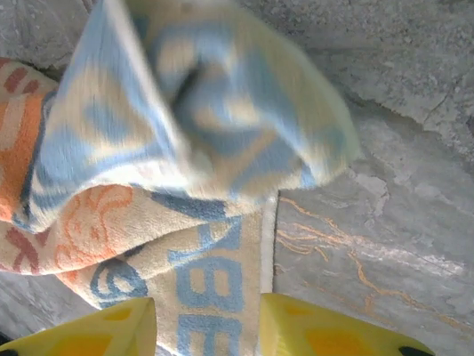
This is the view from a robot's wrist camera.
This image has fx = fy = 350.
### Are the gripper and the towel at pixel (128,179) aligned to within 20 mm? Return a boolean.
False

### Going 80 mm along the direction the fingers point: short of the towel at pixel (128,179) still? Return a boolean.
False

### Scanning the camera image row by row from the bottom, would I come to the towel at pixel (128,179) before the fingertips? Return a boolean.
False

